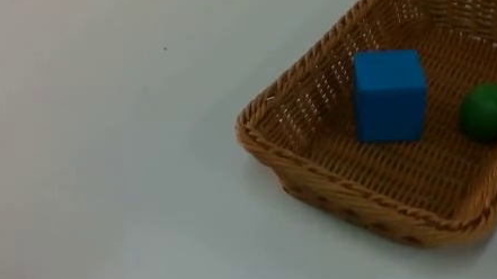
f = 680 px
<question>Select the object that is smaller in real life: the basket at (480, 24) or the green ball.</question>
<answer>green ball</answer>
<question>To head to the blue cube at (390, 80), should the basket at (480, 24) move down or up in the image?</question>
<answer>down</answer>
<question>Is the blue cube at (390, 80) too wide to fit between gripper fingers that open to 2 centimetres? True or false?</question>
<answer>true</answer>
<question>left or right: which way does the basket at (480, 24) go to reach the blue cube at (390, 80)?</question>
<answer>left</answer>
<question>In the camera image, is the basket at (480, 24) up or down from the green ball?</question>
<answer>up</answer>
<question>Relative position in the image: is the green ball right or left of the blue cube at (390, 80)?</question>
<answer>right</answer>
